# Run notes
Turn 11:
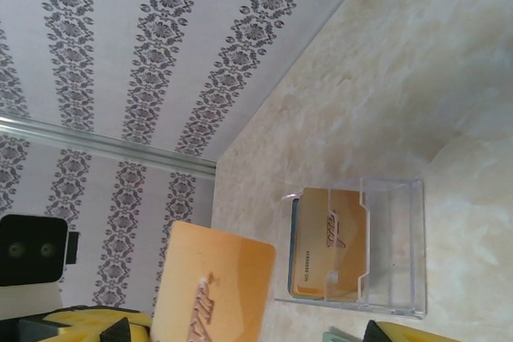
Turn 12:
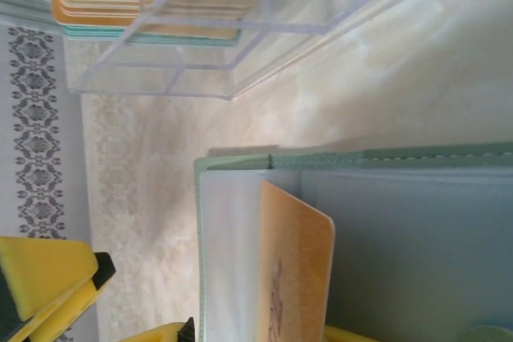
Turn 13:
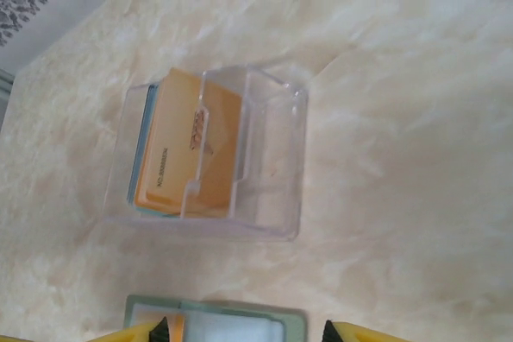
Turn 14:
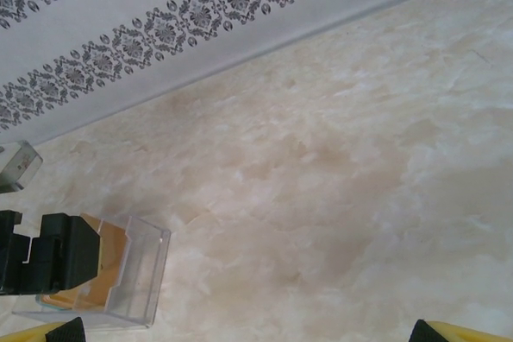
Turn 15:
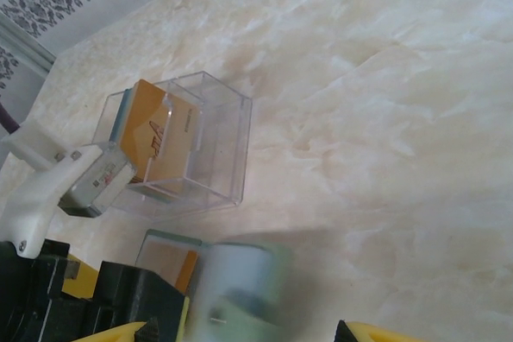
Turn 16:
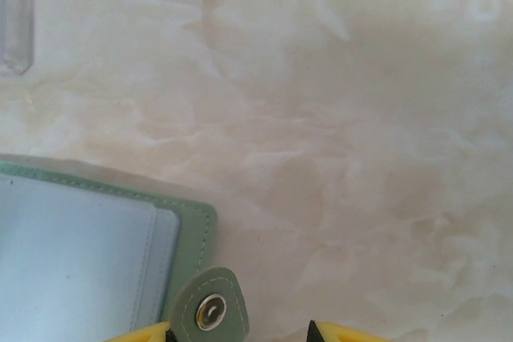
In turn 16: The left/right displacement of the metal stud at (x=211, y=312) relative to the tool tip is 0.9 centimeters left.
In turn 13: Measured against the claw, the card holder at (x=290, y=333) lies right.
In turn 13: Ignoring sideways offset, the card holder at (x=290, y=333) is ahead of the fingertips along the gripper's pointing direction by 7.8 centimeters.
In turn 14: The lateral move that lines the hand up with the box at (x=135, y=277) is 11.5 centimeters left.
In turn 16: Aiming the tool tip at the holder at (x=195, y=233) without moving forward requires 1.7 centimeters left and 1.3 centimeters up.
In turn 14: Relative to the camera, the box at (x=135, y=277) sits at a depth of 36.2 centimeters.
